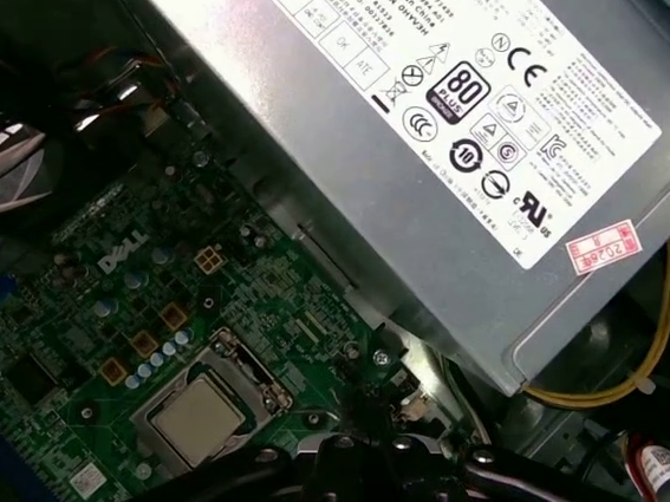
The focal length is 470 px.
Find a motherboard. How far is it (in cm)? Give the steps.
Pixel: (174, 336)
Opposite edges: (36, 475), (303, 253)
Size in pixels = sqrt((303 - 36)^2 + (475 - 253)^2) = 347 px
Real size: about 16.0 cm
Distance from the camera = focal length * real size / size in pixels = 470 * 16.0 / 347 = 21.7 cm
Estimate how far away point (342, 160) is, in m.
0.092
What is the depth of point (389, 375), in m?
0.229
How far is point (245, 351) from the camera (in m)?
0.221
